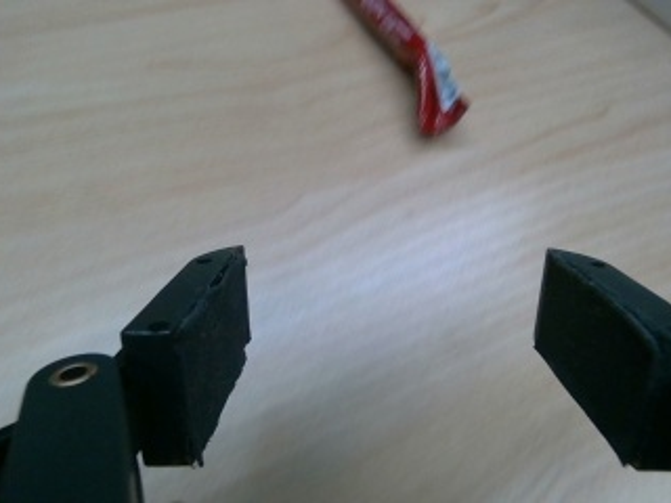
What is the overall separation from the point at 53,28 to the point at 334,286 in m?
0.183

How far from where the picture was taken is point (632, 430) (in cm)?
6.9

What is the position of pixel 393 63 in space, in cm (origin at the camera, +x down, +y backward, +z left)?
(-9.0, -21.7, -2.8)

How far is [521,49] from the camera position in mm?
232

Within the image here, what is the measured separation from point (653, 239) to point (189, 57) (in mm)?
210

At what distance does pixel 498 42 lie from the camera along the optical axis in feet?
0.766

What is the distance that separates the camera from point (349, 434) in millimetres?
127

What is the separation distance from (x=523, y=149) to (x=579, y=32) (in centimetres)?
10.8

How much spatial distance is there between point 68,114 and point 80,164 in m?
0.029

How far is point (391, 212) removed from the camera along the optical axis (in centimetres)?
16.9

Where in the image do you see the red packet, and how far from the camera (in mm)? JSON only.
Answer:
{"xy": [407, 53], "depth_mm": 201}

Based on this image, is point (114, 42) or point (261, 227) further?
point (114, 42)

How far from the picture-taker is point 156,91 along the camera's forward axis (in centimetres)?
19.4

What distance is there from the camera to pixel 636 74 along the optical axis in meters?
0.229

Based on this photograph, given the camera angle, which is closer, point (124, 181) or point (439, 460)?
point (439, 460)

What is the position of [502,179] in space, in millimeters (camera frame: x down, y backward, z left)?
(-29, -182, -68)

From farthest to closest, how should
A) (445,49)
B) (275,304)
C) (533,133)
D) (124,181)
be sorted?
(445,49), (533,133), (124,181), (275,304)

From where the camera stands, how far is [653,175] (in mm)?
190
